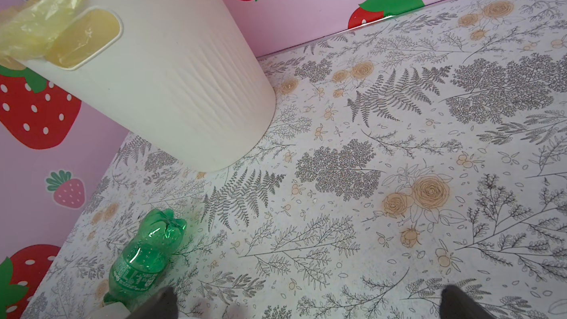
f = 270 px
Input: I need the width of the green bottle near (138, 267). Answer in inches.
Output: 2.3 in
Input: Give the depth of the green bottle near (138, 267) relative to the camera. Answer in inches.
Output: 14.7 in
